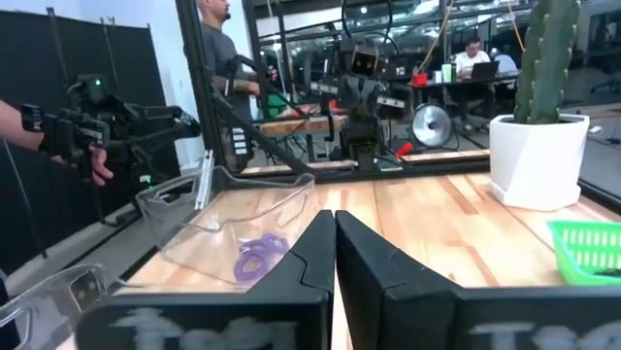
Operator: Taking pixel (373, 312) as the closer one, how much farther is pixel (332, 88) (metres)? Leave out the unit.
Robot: 0.501
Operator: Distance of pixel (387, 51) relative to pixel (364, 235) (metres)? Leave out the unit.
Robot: 0.555
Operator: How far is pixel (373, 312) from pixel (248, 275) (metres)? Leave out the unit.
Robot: 0.388
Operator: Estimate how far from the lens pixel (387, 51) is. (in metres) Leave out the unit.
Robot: 0.568
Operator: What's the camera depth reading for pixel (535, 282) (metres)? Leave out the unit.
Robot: 0.357
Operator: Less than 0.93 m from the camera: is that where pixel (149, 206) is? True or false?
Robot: true
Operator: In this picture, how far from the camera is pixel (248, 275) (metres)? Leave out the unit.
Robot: 0.426
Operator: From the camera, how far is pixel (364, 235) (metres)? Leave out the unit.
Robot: 0.083
